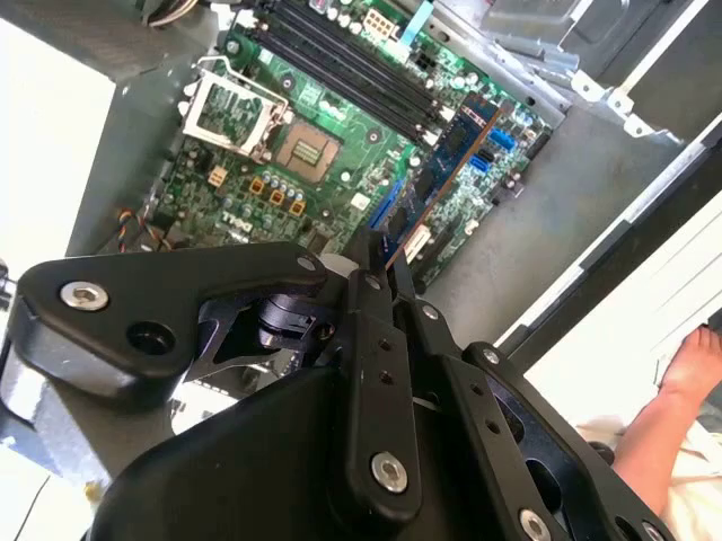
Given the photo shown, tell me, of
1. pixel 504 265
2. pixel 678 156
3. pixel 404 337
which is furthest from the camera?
pixel 504 265

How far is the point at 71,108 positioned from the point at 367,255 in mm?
157

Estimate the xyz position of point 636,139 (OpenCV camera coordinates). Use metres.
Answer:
(0.168, -0.079, 0.268)

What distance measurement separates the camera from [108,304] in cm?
7.1

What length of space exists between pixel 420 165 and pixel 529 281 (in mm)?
128

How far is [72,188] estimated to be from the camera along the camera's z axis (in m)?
0.215

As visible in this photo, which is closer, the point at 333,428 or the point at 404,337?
the point at 333,428

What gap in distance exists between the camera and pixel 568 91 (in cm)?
29.9

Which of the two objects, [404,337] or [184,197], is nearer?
[404,337]

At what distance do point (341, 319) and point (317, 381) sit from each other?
2.4 cm

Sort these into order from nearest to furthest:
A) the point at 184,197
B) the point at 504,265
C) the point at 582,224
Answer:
the point at 582,224
the point at 504,265
the point at 184,197

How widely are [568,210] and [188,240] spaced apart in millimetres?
299

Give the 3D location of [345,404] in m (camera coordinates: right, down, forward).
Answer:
(-0.002, 0.023, 0.075)

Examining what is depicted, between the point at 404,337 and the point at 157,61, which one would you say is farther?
the point at 157,61

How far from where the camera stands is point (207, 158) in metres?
0.351

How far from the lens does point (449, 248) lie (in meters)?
0.398

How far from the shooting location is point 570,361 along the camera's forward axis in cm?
49.9

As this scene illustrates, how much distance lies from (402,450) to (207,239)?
0.354 metres

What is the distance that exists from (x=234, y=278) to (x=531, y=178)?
312 millimetres

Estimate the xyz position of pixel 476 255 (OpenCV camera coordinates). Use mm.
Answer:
(98, -12, 374)

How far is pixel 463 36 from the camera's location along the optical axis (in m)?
0.323

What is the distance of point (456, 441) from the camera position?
8.0 cm

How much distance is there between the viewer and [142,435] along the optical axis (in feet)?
0.217
